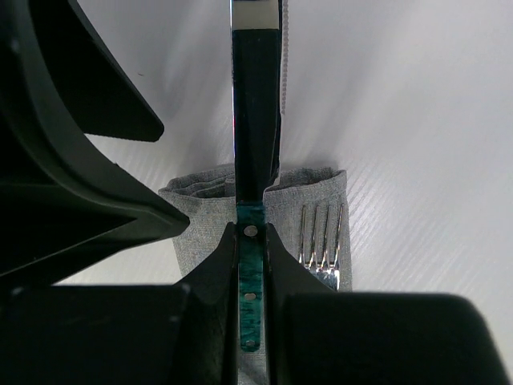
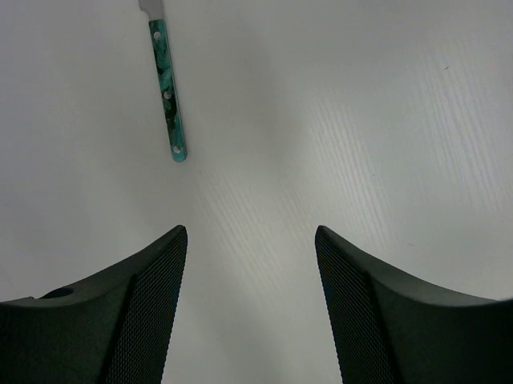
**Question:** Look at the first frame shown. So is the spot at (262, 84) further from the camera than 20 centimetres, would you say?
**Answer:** no

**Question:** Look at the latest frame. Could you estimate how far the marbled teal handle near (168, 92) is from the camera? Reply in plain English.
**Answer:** The distance between the lens and the marbled teal handle near (168, 92) is 26.3 centimetres.

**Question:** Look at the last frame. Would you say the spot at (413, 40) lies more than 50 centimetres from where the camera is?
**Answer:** no

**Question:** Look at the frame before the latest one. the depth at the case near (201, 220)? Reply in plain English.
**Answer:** The camera is separated from the case near (201, 220) by 16.0 centimetres.

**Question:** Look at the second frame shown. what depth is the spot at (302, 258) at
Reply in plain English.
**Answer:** The spot at (302, 258) sits 30.1 centimetres from the camera.

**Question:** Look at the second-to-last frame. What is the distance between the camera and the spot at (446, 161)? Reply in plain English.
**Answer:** The distance from the camera to the spot at (446, 161) is 17.1 centimetres.

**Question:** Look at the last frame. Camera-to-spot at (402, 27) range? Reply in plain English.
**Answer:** The depth of the spot at (402, 27) is 23.9 centimetres.

